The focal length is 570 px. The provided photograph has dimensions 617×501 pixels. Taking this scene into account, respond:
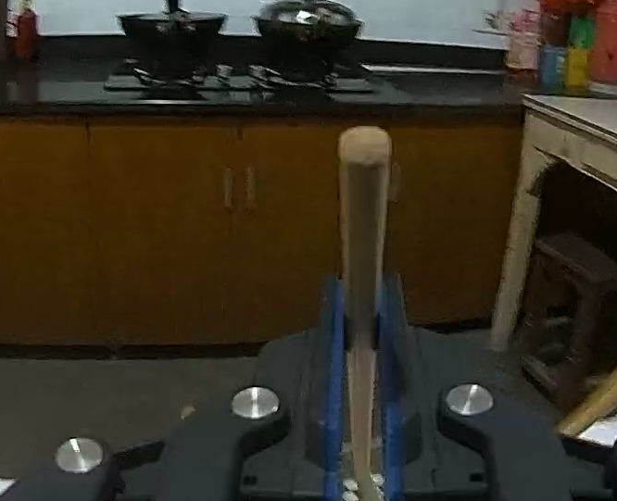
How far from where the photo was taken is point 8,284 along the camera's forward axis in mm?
1441

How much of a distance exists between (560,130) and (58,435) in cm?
148.2

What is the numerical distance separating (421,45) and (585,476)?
203.3 centimetres

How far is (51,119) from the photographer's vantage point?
4.174ft

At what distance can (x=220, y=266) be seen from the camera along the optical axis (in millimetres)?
1536

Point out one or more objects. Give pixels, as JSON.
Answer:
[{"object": "wooden chopstick", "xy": [365, 216]}]

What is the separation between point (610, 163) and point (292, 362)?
1.227 metres

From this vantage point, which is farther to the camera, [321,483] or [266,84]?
[266,84]

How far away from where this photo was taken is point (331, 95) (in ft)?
4.745

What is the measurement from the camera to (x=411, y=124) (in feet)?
4.787

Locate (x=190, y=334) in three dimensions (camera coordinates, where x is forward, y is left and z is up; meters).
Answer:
(1.622, 0.342, -0.250)

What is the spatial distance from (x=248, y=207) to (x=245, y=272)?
191 mm

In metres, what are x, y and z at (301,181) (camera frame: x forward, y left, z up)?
(1.469, 0.018, 0.179)

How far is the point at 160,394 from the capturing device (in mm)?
1501

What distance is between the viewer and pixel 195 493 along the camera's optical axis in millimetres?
70

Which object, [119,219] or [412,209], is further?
[412,209]

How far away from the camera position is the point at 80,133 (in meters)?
1.303

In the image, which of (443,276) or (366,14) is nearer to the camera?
(443,276)
